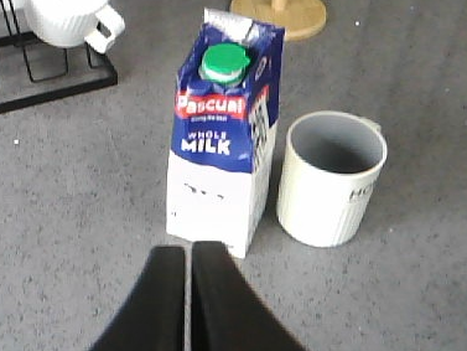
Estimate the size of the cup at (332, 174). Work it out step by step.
Real size ≈ 11.8 cm
Edges: (321, 246), (342, 113)
Size in the image = √((342 - 321)² + (246 - 113)²) = 135 px
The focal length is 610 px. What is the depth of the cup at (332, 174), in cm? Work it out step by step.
Distance from the camera = focal length × real size / size in the image = 610 × 11.8 / 135 = 53.3 cm
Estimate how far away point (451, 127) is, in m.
0.661
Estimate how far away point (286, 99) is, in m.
0.698
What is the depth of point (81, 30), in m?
0.622
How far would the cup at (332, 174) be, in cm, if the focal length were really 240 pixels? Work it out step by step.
Distance from the camera = focal length × real size / size in the image = 240 × 11.8 / 135 = 21.0 cm
